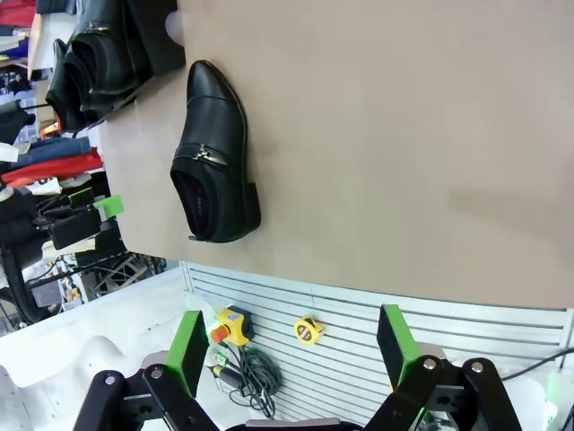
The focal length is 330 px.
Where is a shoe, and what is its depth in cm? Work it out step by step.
Location: (220, 201)
Opposite edges: (174, 157), (246, 146)
Apparent size = sqrt((246 - 174)^2 + (157 - 146)^2) = 73 px
Real size ≈ 10.1 cm
Distance from the camera = focal length * real size / apparent size = 330 * 10.1 / 73 = 45.7 cm
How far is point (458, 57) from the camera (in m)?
0.251
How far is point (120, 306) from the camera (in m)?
1.718
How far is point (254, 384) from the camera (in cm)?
84.5
